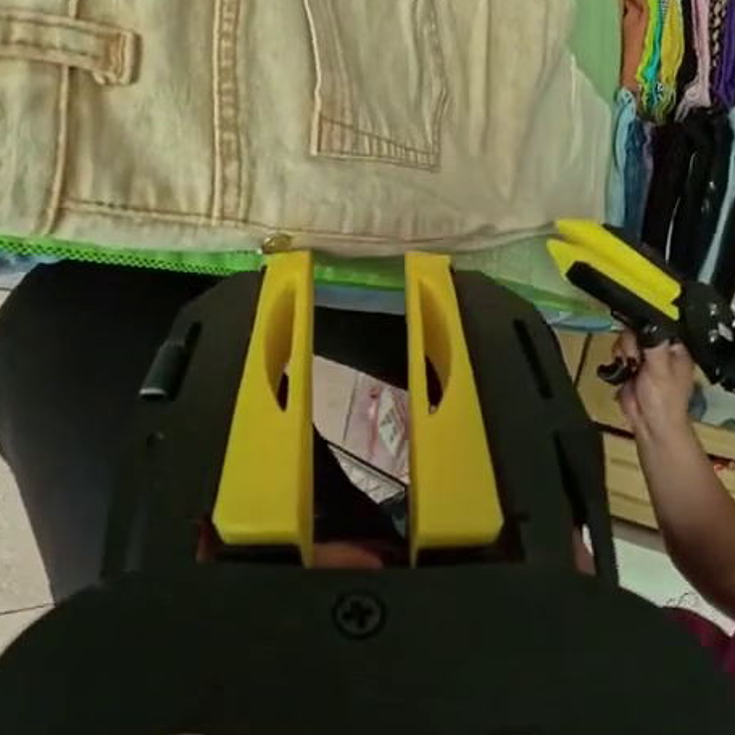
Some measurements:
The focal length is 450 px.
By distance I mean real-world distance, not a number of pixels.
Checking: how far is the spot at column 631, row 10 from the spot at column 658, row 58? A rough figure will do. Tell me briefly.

It's about 9 in.

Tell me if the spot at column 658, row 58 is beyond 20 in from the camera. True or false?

true

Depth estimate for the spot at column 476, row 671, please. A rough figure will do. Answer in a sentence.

The camera is 2 in from the spot at column 476, row 671.

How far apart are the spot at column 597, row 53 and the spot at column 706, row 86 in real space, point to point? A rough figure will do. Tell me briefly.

~19 in

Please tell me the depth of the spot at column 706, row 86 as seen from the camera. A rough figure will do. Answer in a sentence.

The camera is 39 in from the spot at column 706, row 86.

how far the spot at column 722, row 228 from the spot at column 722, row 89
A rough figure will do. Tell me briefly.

~19 in

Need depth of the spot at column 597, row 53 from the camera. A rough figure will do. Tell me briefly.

It's roughly 36 in from the lens.

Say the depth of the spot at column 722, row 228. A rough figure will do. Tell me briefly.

38 in, roughly.

